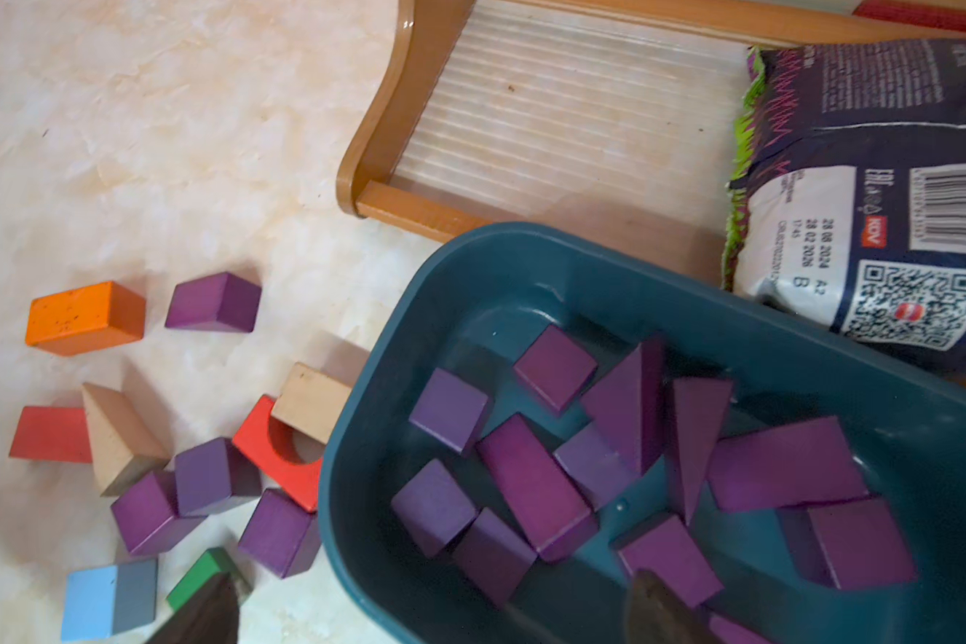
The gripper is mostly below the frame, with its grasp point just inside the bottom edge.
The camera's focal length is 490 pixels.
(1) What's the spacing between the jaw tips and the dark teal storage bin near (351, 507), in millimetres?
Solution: around 127 mm
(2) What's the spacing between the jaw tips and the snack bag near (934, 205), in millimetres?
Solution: around 220 mm
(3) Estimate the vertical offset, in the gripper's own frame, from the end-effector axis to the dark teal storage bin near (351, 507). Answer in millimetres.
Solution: down: 76 mm
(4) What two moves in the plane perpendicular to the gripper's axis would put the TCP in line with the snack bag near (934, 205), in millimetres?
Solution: right: 182 mm, up: 44 mm
